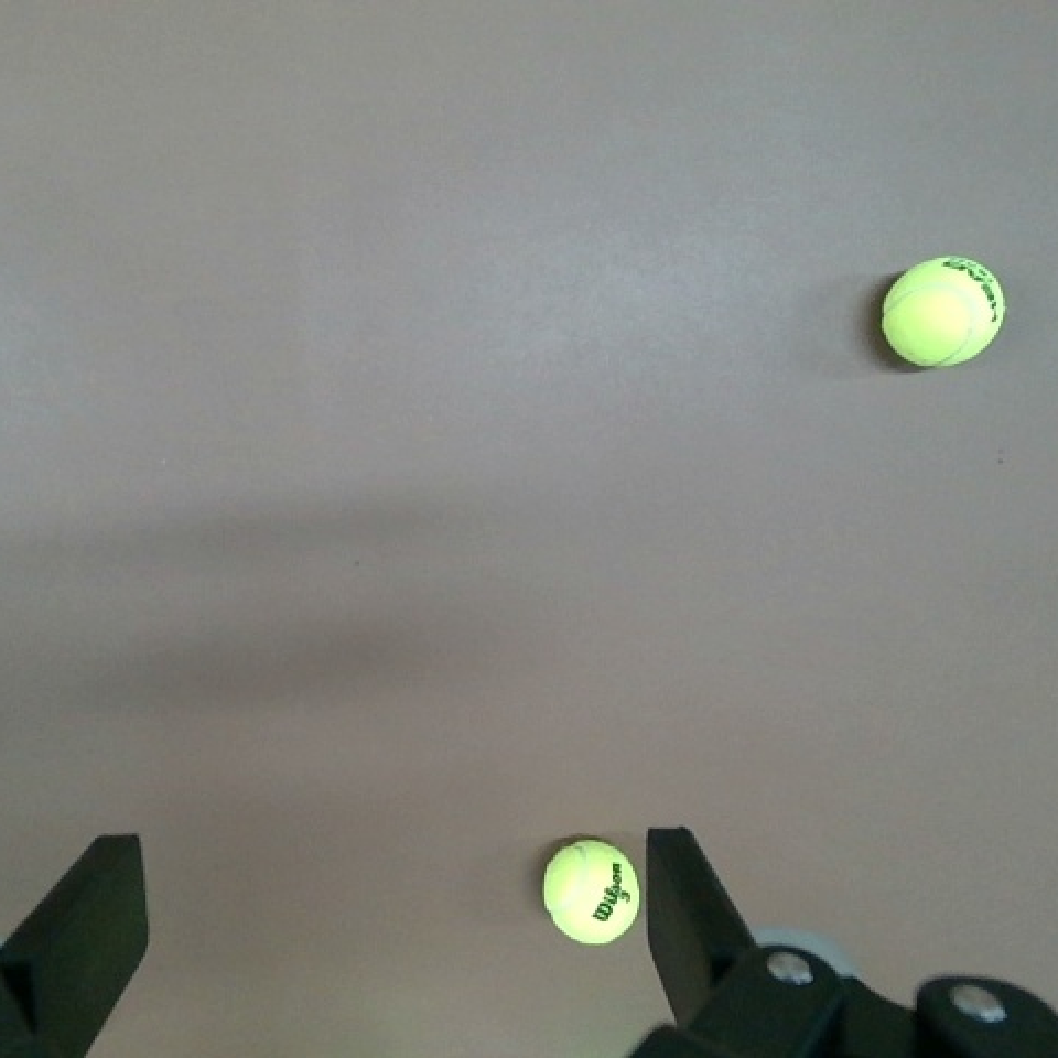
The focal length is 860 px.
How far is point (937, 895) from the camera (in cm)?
63.8
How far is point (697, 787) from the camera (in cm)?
63.2
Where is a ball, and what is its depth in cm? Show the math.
Pixel: (944, 309)
Endpoints: (920, 265), (966, 358)
Apparent size = √((966 - 920)² + (358 - 265)²) = 104 px
True size ≈ 6.4 cm
Depth = focal length × true size / apparent size = 860 × 6.4 / 104 = 52.9 cm
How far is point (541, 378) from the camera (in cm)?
58.5
